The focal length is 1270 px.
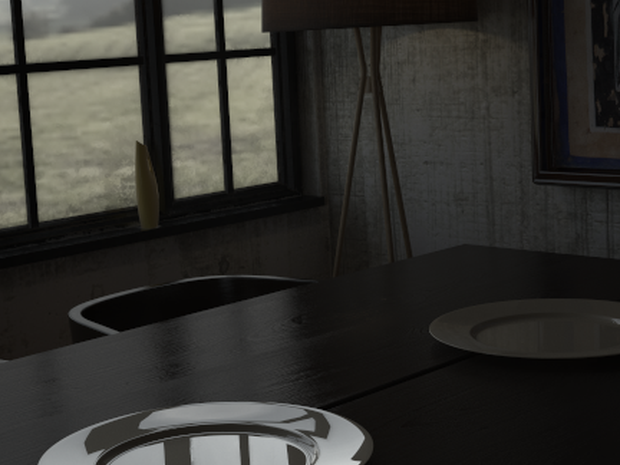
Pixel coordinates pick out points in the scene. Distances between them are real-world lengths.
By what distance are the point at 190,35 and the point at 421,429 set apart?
114 inches

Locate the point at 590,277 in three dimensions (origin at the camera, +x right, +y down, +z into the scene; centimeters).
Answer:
(73, 12, 331)

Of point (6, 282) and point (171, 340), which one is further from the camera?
point (6, 282)

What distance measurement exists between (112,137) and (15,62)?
18.9 inches

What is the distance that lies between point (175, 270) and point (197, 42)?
2.86 feet

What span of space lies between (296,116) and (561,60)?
1258 millimetres

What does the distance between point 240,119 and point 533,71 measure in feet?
4.07

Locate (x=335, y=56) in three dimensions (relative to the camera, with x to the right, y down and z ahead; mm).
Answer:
(100, -707, 5091)

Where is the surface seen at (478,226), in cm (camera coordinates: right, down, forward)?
(62, -2, 473)

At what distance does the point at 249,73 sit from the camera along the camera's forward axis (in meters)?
5.01

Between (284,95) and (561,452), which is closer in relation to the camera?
(561,452)

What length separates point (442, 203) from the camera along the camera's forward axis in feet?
15.8

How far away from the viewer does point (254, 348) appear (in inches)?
108

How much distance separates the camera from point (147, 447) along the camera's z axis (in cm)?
212

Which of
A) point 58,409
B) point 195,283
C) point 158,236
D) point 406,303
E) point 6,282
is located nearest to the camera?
point 58,409

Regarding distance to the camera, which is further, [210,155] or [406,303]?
[210,155]

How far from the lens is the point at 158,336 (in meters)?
2.90

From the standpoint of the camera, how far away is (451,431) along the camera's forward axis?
213 cm

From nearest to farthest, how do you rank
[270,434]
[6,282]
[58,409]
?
[270,434]
[58,409]
[6,282]

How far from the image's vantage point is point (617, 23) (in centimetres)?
414

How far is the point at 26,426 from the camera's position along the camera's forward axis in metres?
2.27

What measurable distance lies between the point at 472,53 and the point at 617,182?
0.79 metres

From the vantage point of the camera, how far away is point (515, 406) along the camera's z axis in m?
2.25
